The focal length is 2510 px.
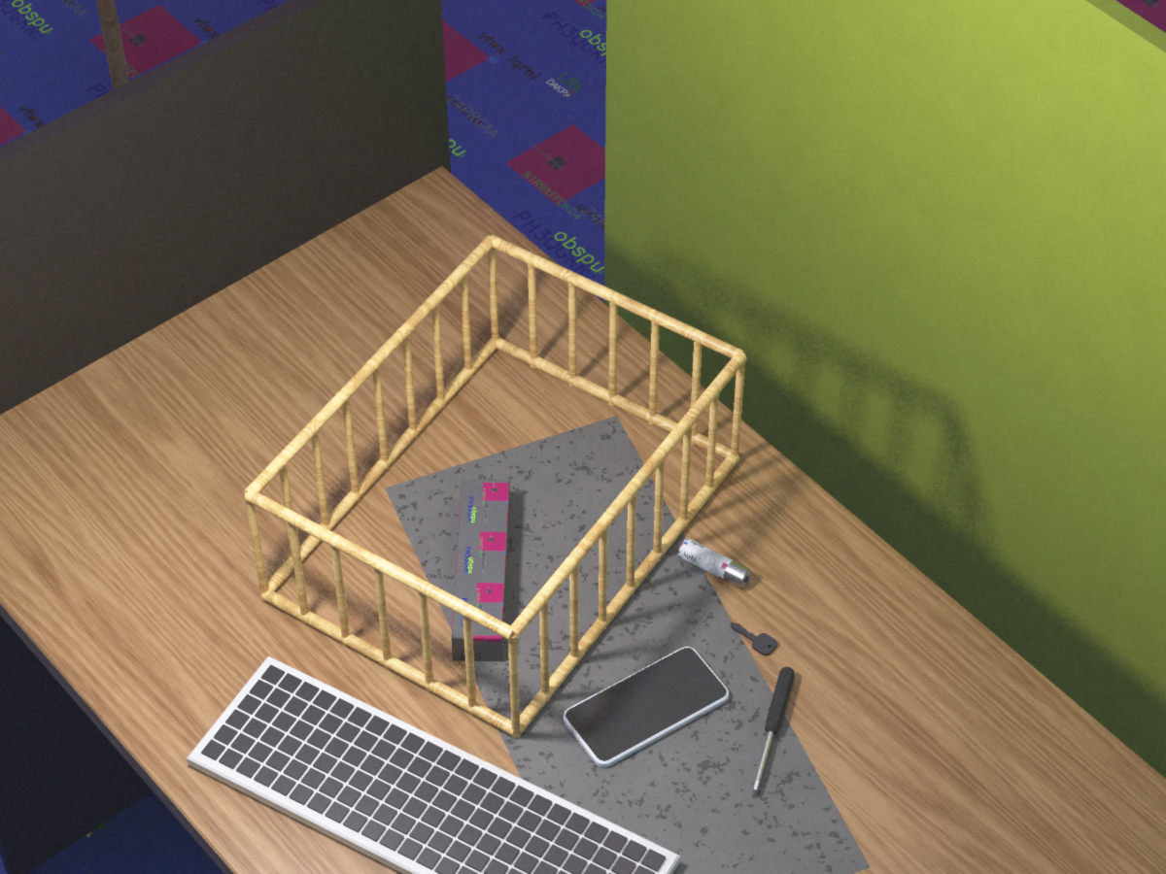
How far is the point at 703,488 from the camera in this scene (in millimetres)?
2460

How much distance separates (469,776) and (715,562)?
330 millimetres

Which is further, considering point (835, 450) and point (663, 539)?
point (835, 450)

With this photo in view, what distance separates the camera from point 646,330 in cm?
315.5

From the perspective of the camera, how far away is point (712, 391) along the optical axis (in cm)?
234.5

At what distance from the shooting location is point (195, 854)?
10.127 feet

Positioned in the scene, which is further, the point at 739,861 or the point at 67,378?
the point at 67,378

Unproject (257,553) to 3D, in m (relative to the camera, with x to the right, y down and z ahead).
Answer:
(-0.302, 0.108, 2.329)

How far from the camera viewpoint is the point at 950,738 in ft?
7.492

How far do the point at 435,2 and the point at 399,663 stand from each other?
0.722 metres

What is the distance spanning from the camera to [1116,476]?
2.528 meters

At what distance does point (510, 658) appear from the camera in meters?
2.191

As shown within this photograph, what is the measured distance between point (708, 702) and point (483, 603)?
0.229 meters

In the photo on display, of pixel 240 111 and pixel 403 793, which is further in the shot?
pixel 240 111

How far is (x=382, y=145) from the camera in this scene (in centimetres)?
268.9

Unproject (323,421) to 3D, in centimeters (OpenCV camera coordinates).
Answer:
(-24.1, -1.4, 232.5)

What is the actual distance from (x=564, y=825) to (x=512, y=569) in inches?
11.84
